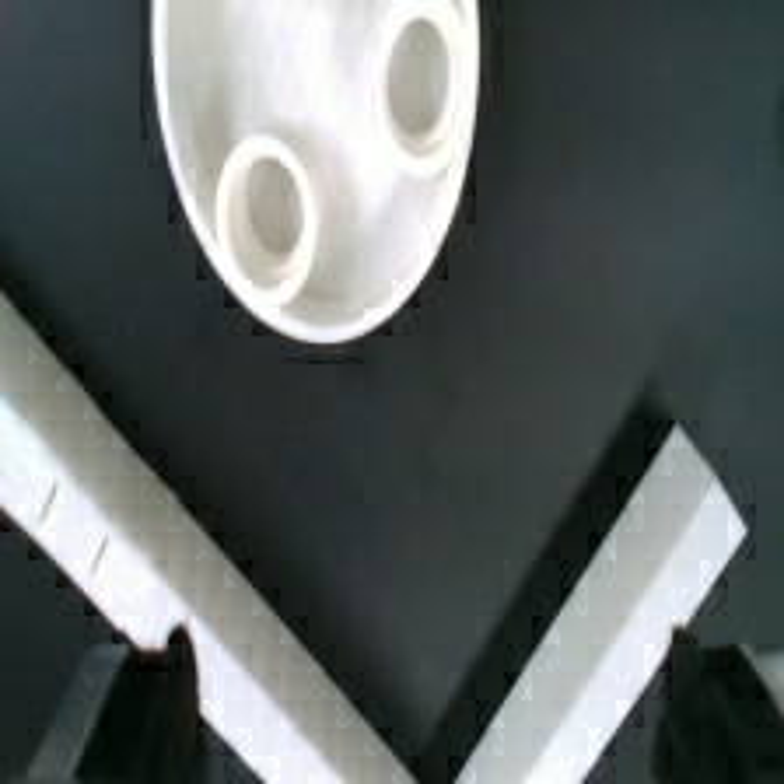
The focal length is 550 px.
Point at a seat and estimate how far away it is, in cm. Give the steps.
Location: (253, 78)
Edges: (173, 171), (463, 171)
Span in pixels = 463 - 173 = 290 px
Actual span ~ 9.4 cm
Depth = focal length * actual span / span in pixels = 550 * 9.4 / 290 = 17.8 cm
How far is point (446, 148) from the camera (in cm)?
18.2
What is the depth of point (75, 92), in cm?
19.8
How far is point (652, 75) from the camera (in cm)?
20.9
